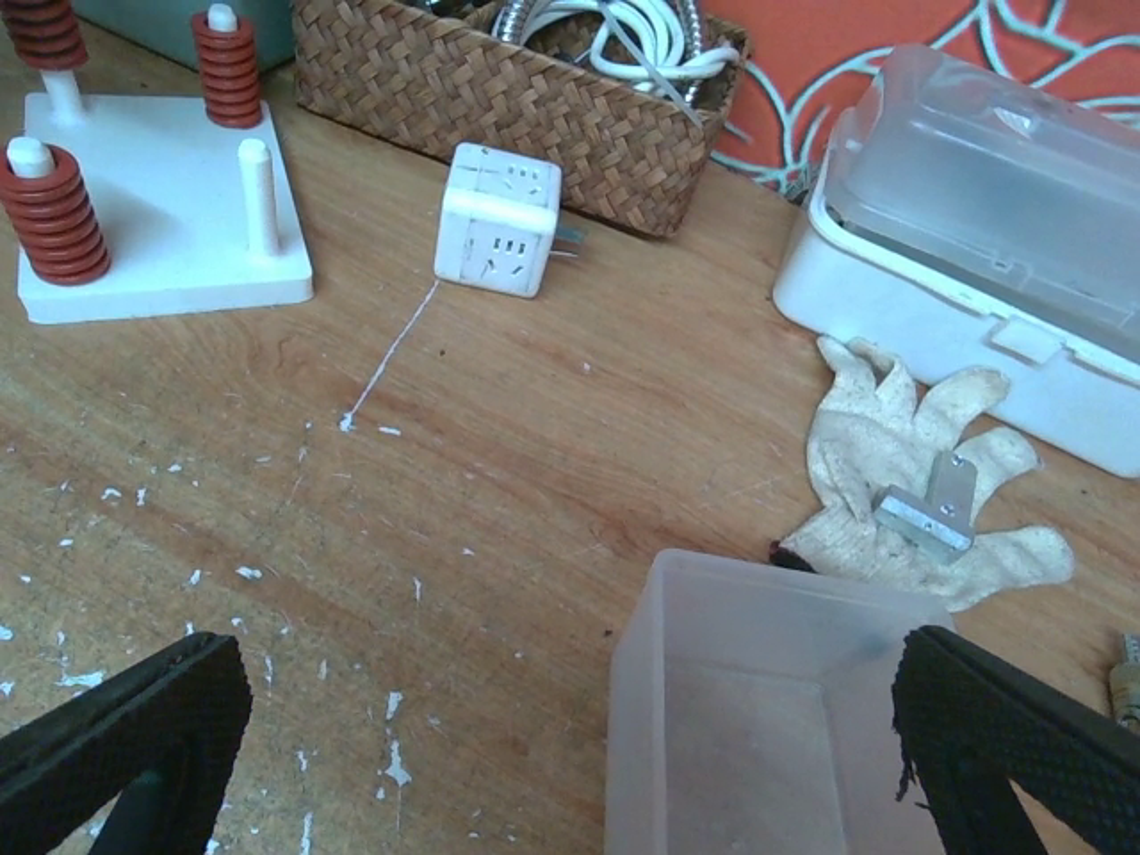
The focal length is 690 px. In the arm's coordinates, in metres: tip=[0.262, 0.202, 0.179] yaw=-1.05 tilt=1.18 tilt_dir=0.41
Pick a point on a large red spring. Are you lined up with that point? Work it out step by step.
Large red spring: pixel (45, 34)
Where the gripper would land if lowered straight down: (441, 850)
Gap right in the image ≈ -0.234 m
Gap up in the image ≈ 0.308 m
Image right, in the arm's axes = (cos(yaw), sin(yaw)) = (cos(-1.05), sin(-1.05)) = (0.498, -0.867)
Image up, in the arm's axes = (-sin(yaw), cos(yaw)) = (0.867, 0.498)
Move = gap right × image right + gap up × image up = -0.234 × (0.498, -0.867) + 0.308 × (0.867, 0.498) = (0.151, 0.356) m
Goal = tip + move = (0.262, 0.202) + (0.151, 0.356) = (0.413, 0.558) m
Length of the move = √(0.151² + 0.356²) = 0.387 m
Lined up (within 0.02 m)? 0.387 ≥ 0.02, so no
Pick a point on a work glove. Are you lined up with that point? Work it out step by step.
Work glove: pixel (873, 440)
Where the gripper would land if lowered straight down: (441, 850)
Gap right in the image ≈ 0.209 m
Gap up in the image ≈ 0.200 m
Image right, in the arm's axes = (cos(yaw), sin(yaw)) = (cos(-1.05), sin(-1.05)) = (0.498, -0.867)
Image up, in the arm's axes = (-sin(yaw), cos(yaw)) = (0.867, 0.498)
Move = gap right × image right + gap up × image up = 0.209 × (0.498, -0.867) + 0.200 × (0.867, 0.498) = (0.277, -0.082) m
Goal = tip + move = (0.262, 0.202) + (0.277, -0.082) = (0.539, 0.120) m
Length of the move = √(0.277² + (-0.082)²) = 0.289 m
Lined up (within 0.02 m)? 0.289 ≥ 0.02, so no
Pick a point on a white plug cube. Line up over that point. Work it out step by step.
White plug cube: pixel (501, 196)
Where the gripper would land if lowered straight down: (441, 850)
Gap right in the image ≈ -0.011 m, ignoring height (the point only appears right of the landing spot because of the viewpoint)
Gap up in the image ≈ 0.268 m
Image right, in the arm's axes = (cos(yaw), sin(yaw)) = (cos(-1.05), sin(-1.05)) = (0.498, -0.867)
Image up, in the arm's axes = (-sin(yaw), cos(yaw)) = (0.867, 0.498)
Move = gap right × image right + gap up × image up = -0.011 × (0.498, -0.867) + 0.268 × (0.867, 0.498) = (0.227, 0.143) m
Goal = tip + move = (0.262, 0.202) + (0.227, 0.143) = (0.489, 0.345) m
Length of the move = √(0.227² + 0.143²) = 0.268 m
Lined up to begin with (within 0.02 m)? 0.268 ≥ 0.02, so no
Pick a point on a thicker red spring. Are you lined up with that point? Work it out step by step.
Thicker red spring: pixel (227, 54)
Where the gripper would land if lowered straight down: (441, 850)
Gap right in the image ≈ -0.163 m
Gap up in the image ≈ 0.340 m
Image right, in the arm's axes = (cos(yaw), sin(yaw)) = (cos(-1.05), sin(-1.05)) = (0.498, -0.867)
Image up, in the arm's axes = (-sin(yaw), cos(yaw)) = (0.867, 0.498)
Move = gap right × image right + gap up × image up = -0.163 × (0.498, -0.867) + 0.340 × (0.867, 0.498) = (0.214, 0.311) m
Goal = tip + move = (0.262, 0.202) + (0.214, 0.311) = (0.476, 0.513) m
Length of the move = √(0.214² + 0.311²) = 0.378 m
Lined up (within 0.02 m)? 0.378 ≥ 0.02, so no
